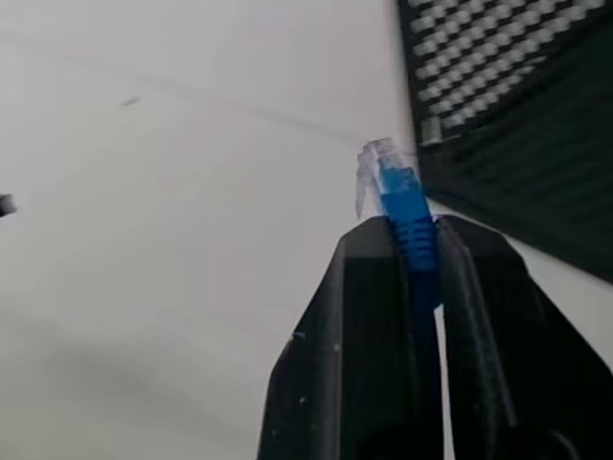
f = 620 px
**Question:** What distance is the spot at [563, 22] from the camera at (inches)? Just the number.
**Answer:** 7.5

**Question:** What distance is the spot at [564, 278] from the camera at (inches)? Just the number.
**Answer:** 10.1

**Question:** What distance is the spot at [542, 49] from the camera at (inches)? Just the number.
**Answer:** 8.0

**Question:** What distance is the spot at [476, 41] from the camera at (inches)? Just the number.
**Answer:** 8.8

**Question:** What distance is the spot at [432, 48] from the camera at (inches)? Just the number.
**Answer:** 9.5

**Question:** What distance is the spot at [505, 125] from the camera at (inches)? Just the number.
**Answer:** 9.4

